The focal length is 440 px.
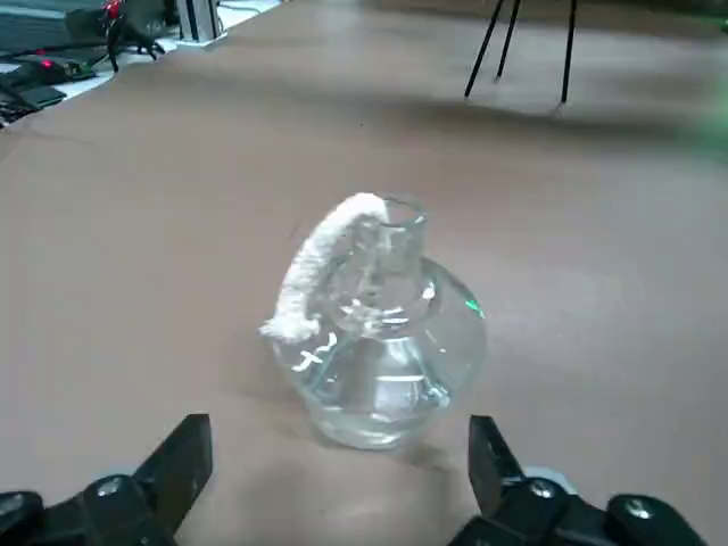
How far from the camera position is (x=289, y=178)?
13.29 inches

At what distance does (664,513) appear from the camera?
0.087 metres

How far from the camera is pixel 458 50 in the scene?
680 millimetres

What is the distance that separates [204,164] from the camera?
0.349 m

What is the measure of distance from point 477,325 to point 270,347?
0.329 feet

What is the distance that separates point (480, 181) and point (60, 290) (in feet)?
0.956

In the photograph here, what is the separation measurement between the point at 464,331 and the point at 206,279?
14.4cm

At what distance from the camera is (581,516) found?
0.093 meters

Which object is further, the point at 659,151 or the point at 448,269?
the point at 659,151

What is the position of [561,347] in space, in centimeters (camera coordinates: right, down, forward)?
(9.7, 3.4, 21.9)

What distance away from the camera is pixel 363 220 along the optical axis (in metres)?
0.132

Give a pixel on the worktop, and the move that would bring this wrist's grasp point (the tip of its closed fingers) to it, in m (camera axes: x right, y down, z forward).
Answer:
[171,226], offset (-0.116, -0.084, 0.125)

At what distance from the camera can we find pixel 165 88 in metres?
0.482

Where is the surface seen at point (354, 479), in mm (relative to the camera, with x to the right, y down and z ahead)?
(-4, 74, 163)

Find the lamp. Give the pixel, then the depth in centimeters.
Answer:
(381, 365), 16.0 centimeters

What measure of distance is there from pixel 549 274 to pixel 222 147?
28.0 centimetres

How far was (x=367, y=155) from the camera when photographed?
37.6cm

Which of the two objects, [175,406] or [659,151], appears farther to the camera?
[659,151]

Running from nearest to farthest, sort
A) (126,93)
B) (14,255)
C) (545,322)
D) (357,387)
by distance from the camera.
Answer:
(357,387) → (545,322) → (14,255) → (126,93)
